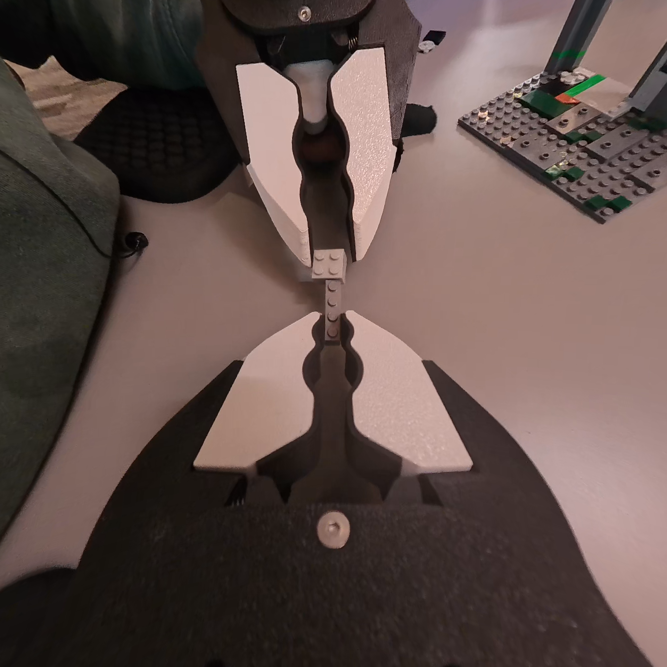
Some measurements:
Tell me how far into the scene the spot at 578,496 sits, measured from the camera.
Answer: 11.9 centimetres
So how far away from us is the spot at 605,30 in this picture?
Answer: 23.1 centimetres
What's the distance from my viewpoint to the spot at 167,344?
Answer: 18.2 centimetres
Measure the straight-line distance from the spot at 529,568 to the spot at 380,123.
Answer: 16.1 centimetres
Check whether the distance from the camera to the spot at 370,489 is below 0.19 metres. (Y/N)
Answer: Y
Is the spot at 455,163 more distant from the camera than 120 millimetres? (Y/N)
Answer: Y
